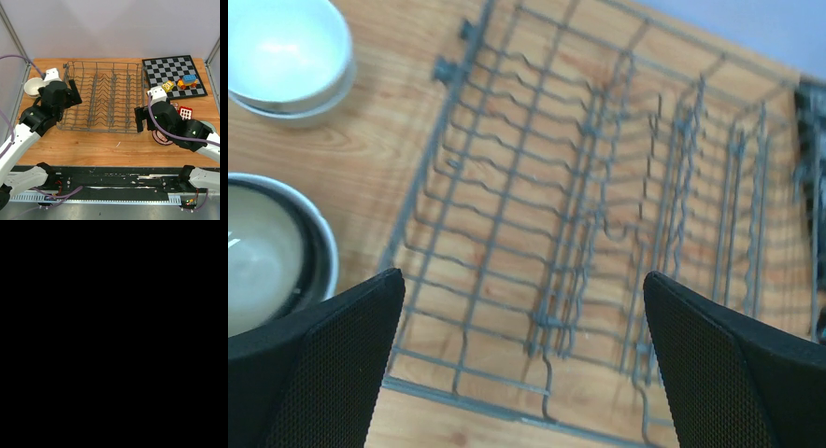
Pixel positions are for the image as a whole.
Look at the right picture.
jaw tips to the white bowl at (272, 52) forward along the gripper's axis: 285 millimeters
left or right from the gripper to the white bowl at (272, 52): left
